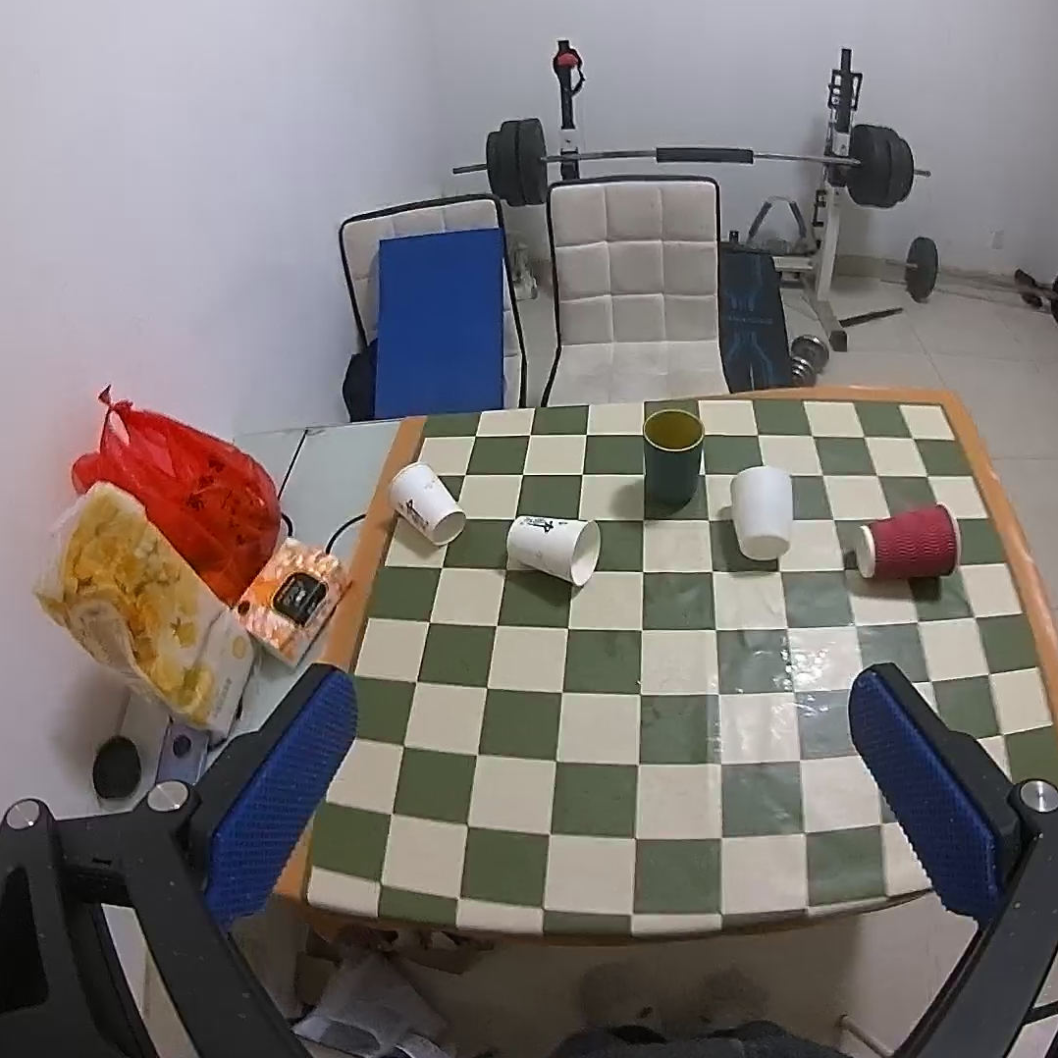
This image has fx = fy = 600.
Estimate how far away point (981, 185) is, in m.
2.086
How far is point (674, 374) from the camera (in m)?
1.388
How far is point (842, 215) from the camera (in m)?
2.296
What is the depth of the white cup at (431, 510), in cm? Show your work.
Real size ≈ 10.4 cm
Edge pixels: (399, 472), (454, 538)
Size in the image = sqrt((454 - 399)^2 + (538 - 472)^2) = 86 px
Depth = focal length * real size / size in the image = 600 * 10.4 / 86 = 72.6 cm
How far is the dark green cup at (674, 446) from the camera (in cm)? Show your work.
Real size ≈ 11.9 cm
Edge pixels: (674, 408), (674, 507)
Size in the image = 507 - 408 = 99 px
Depth = focal length * real size / size in the image = 600 * 11.9 / 99 = 72.1 cm
